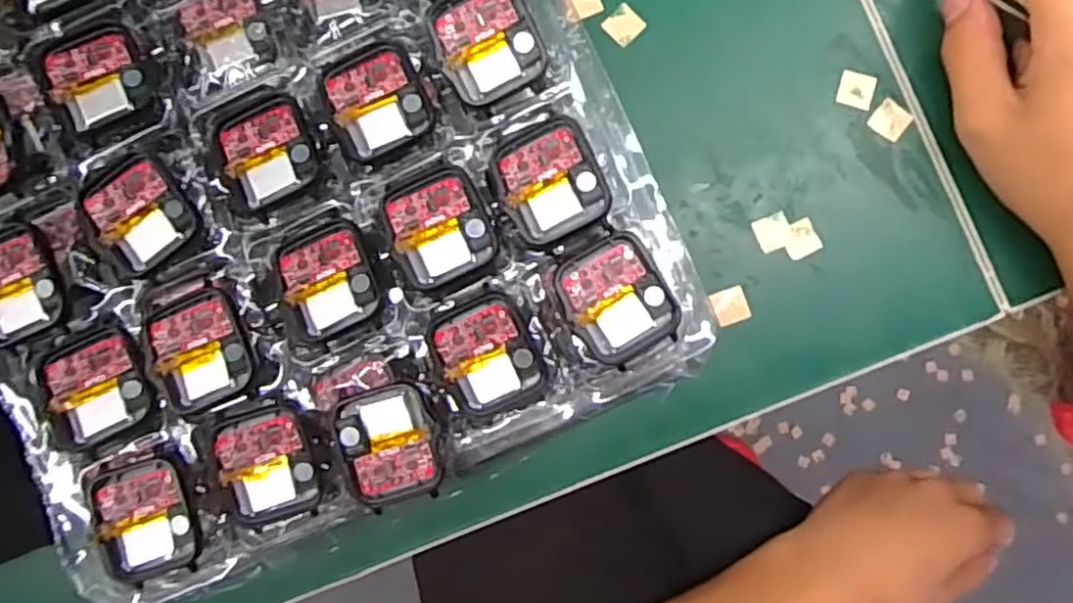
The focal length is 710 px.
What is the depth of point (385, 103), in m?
0.272
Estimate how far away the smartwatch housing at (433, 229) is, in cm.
26.7
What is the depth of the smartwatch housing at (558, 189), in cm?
26.6
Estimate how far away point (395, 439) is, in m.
0.265
